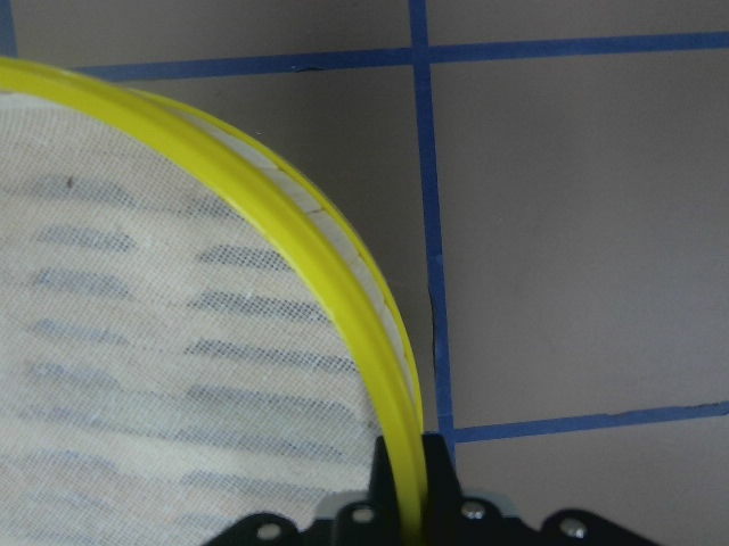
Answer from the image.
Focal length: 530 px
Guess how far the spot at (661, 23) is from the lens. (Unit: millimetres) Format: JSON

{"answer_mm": 319}

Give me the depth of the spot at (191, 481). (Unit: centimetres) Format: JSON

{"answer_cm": 16.3}

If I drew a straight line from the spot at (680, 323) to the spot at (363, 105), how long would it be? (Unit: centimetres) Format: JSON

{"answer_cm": 24.7}

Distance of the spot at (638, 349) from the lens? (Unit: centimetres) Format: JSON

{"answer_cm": 34.2}

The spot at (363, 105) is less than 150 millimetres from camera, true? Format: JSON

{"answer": false}

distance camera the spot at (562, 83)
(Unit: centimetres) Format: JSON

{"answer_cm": 31.9}

